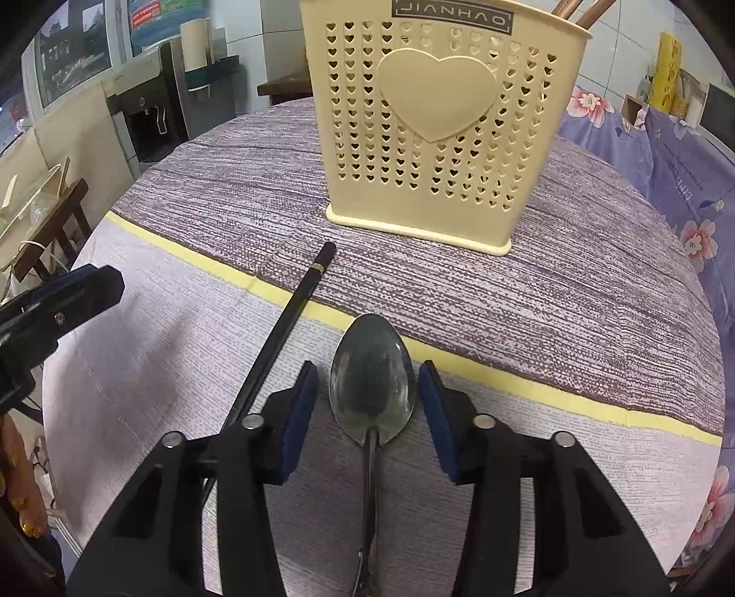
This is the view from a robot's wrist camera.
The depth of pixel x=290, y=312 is 14.5 cm.
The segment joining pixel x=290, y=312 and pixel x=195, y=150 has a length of 34.3 cm.
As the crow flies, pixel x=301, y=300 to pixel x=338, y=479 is 9.3 cm.
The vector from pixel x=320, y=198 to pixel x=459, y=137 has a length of 12.6 cm.
